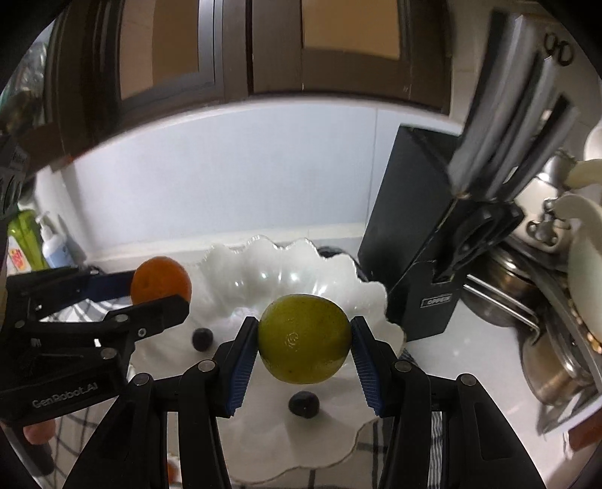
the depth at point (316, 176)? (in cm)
Approx. 32.0cm
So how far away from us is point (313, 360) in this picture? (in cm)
Approx. 9.7cm
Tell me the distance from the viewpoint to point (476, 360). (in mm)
Approx. 223mm
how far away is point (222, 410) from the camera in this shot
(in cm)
Approx. 6.1cm
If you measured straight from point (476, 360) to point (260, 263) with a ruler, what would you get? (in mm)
Approx. 328mm
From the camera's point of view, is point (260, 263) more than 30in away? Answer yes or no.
No
